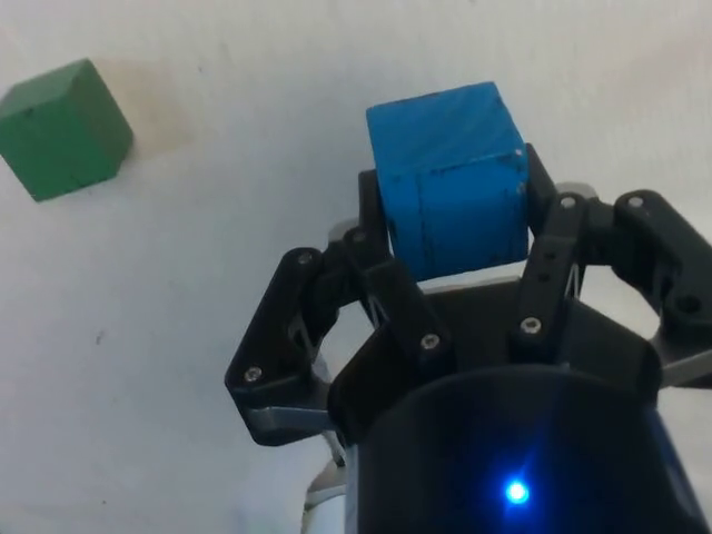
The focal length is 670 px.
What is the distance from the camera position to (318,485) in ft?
2.000

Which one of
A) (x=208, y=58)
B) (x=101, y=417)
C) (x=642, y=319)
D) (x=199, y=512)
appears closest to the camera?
(x=208, y=58)

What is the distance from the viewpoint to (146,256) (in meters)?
0.457

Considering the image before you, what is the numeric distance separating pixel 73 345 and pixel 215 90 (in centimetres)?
23.5

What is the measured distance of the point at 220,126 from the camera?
0.400 m

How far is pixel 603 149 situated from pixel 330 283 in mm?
303

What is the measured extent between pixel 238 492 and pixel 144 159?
13.71 inches

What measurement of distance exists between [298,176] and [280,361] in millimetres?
284

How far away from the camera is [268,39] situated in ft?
1.212

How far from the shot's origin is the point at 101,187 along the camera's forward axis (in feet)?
1.385

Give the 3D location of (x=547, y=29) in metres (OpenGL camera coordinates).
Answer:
(0.104, 0.137, -0.374)

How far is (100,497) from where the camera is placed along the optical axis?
62.7 centimetres

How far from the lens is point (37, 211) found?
16.98 inches

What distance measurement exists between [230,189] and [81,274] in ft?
0.413

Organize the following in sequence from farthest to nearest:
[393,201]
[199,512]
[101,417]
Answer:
[199,512], [101,417], [393,201]

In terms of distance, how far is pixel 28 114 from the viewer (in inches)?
13.31

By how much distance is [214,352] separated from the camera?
0.517m

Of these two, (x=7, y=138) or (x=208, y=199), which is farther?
(x=208, y=199)

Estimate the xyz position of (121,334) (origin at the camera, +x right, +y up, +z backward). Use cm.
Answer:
(-17.4, -4.1, -50.1)

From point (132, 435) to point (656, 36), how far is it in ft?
1.591

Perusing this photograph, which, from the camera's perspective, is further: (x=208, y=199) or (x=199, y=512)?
(x=199, y=512)

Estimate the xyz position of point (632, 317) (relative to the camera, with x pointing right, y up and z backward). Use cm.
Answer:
(20.6, -2.9, -51.2)

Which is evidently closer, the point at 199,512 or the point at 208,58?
the point at 208,58
